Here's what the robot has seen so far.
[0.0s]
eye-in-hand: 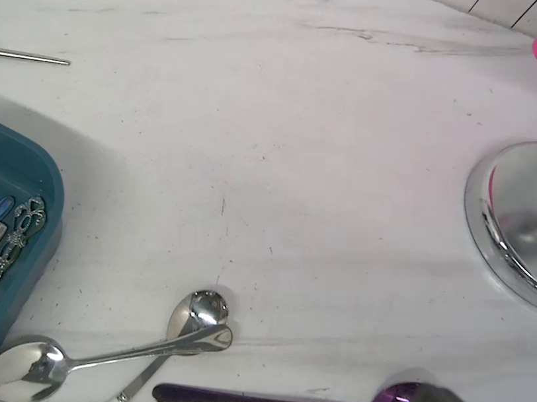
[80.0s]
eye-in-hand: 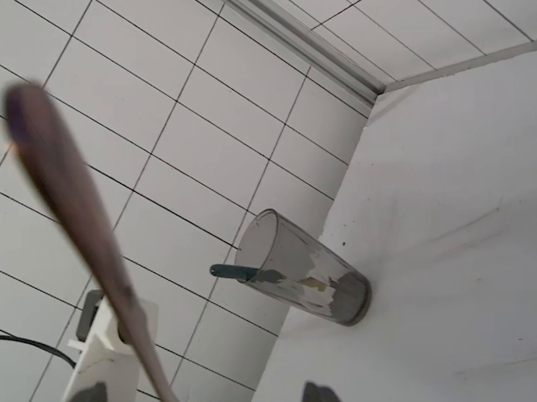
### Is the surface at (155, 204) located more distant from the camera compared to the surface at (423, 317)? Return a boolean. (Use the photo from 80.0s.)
true

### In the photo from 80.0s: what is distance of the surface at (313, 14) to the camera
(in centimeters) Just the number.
63.7

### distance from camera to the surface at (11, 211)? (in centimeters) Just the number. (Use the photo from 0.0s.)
33.1

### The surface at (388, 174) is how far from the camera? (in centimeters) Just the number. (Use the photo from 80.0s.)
60.1

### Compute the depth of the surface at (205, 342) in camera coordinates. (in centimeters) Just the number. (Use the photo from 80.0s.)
65.4

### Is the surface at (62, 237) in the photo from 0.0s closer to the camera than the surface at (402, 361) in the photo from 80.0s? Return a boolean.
true

